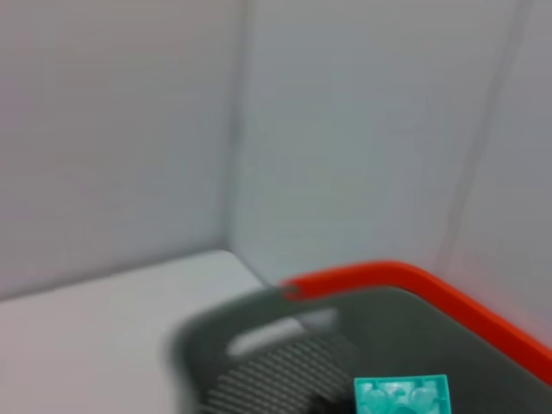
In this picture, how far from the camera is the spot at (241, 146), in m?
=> About 0.736 m
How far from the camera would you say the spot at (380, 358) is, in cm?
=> About 53.3 cm
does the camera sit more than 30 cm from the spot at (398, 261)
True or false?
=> True
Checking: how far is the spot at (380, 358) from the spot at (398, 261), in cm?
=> About 11.2 cm
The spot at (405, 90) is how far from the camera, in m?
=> About 0.480 m
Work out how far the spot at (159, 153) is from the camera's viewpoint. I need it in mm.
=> About 713 mm
